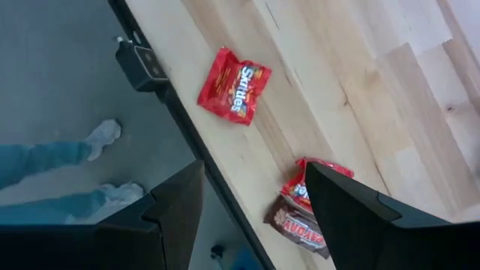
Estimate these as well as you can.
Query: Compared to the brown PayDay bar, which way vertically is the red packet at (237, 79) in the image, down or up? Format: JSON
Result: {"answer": "up"}
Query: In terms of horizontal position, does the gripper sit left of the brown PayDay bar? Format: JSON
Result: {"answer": true}
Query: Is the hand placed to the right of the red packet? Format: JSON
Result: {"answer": true}
